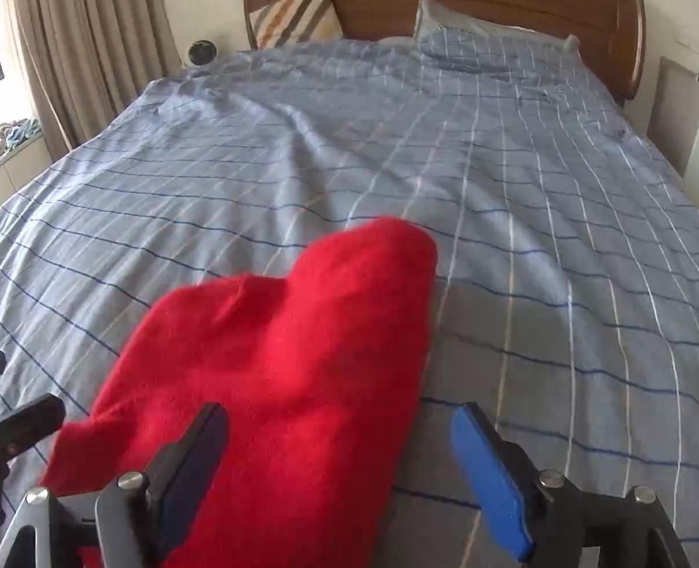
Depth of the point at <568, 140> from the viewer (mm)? Approx. 510mm.
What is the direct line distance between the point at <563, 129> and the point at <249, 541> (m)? Approx. 0.755m.
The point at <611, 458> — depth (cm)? Approx. 14.4cm.
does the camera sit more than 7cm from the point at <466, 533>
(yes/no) Yes.
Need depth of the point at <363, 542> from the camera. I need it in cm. Approx. 11.4cm.
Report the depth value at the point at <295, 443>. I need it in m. Approx. 0.138m.
